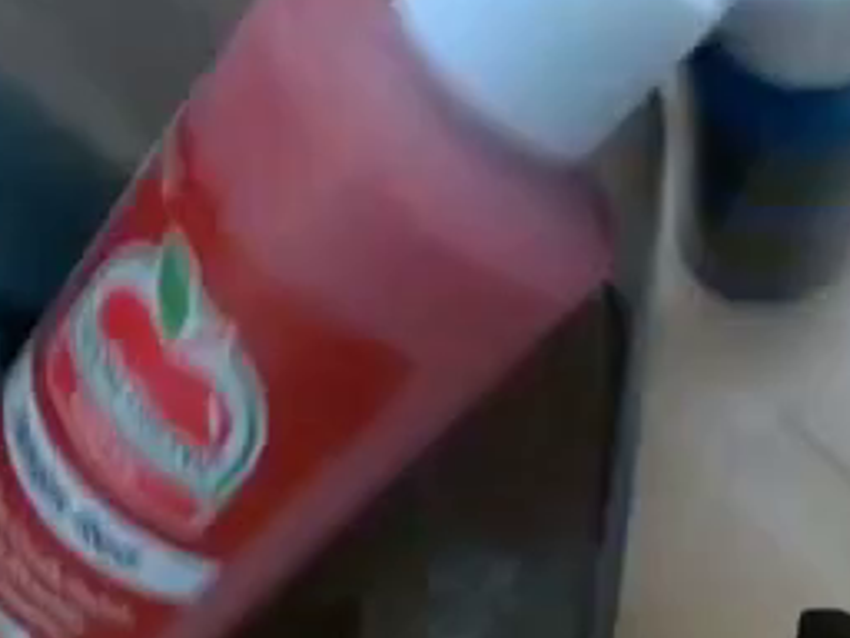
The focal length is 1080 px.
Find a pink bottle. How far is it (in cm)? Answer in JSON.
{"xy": [353, 244], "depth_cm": 10.8}
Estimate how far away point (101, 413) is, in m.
0.13
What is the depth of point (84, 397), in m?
0.13
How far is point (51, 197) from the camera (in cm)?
15.1
